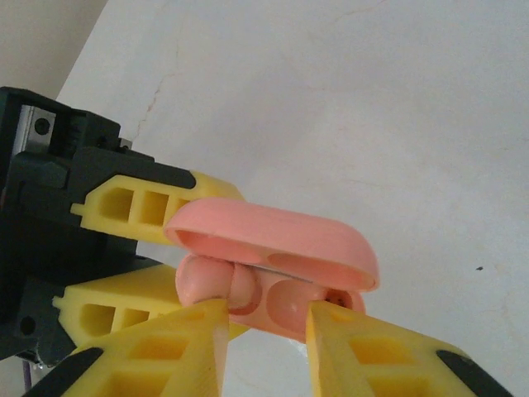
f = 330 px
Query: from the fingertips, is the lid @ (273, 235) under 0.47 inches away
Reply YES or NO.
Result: NO
